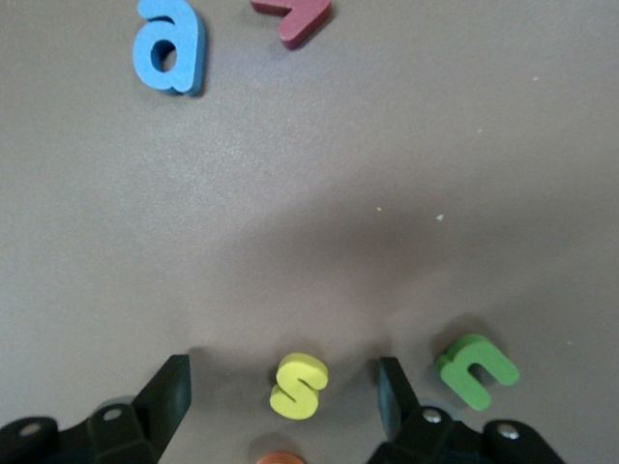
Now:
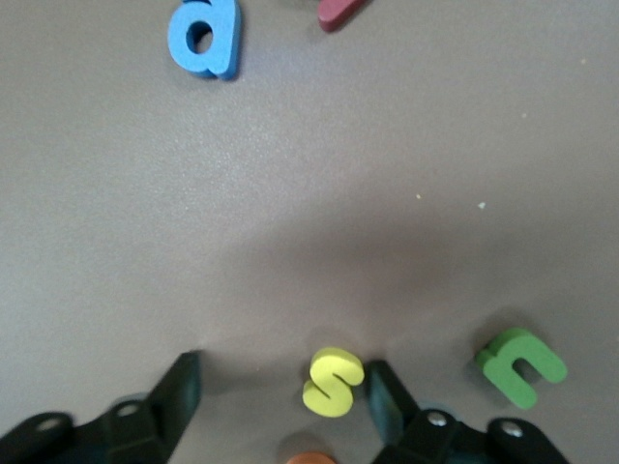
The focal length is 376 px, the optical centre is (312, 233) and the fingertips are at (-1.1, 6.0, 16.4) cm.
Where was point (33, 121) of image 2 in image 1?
[4, 136]
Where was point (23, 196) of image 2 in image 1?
out of view
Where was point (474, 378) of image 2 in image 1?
[433, 381]
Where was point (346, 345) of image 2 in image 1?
[311, 351]
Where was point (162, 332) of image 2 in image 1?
[152, 333]
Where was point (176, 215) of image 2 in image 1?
[147, 227]
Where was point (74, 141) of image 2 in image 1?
[46, 156]
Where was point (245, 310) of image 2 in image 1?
[229, 310]
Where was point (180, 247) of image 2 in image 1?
[151, 258]
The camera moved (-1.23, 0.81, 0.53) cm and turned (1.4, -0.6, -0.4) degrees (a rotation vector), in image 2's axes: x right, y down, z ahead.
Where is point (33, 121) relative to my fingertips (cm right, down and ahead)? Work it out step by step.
In image 1: (4, 136)
Lens distortion: small
Corrected for the turn = (4, 136) rotated by (-1.4, 0.6, 0.4) degrees = (13, 144)
Shift in y = 144 - 121 = 23 px
Pixels from centre = 144 - 233 = -89 px
Depth = (focal length * move down - pixels from centre * move ahead) / shift = (376 * 0.81 - (-89) * 0.53) / 23 = (304.56 - (-47.17)) / 23 = 351.73 / 23 = 15.3 cm
Right of the camera: about -11.5 cm
Down from the camera: about -4.6 cm
From the fingertips = (right, down, depth) - fingertips = (-11.5, -4.6, 15.3) - (-1.1, 6.0, 16.4) = (-10.4, -10.6, -1.1) cm
Would the fingertips close on that exact spot? no
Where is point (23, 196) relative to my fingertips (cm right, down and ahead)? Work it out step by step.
In image 1: out of view, so can't triangulate
Estimated depth: about 15.3 cm
Right of the camera = (x - centre x) * depth / focal length = (23 - 312) * 15.3 / 376 = -11.8 cm
Down from the camera = (y - centre y) * depth / focal length = (196 - 233) * 15.3 / 376 = -1.5 cm
From the fingertips = (right, down, depth) - fingertips = (-11.8, -1.5, 15.3) - (-1.1, 6.0, 16.4) = (-10.7, -7.5, -1.1) cm
Would the fingertips close on that exact spot? no
